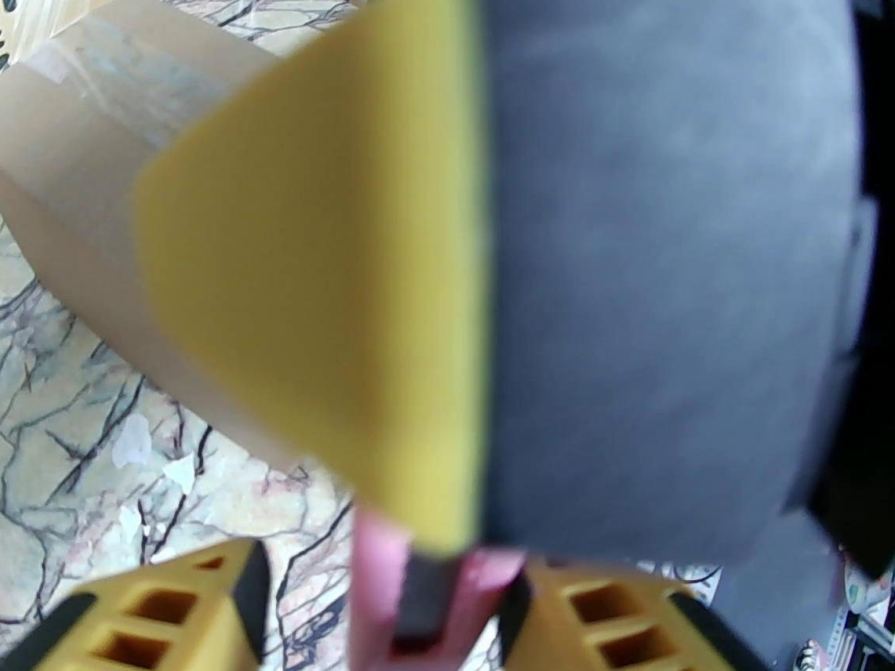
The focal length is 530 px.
Measured against the claw, the box at <62, 136> lies left.
The fingertips would draw even with the box at <62, 136> after a forward move of 5.4 in.
The gripper's vertical error to the box at <62, 136>, expressed in its own frame, is 2.5 in up.
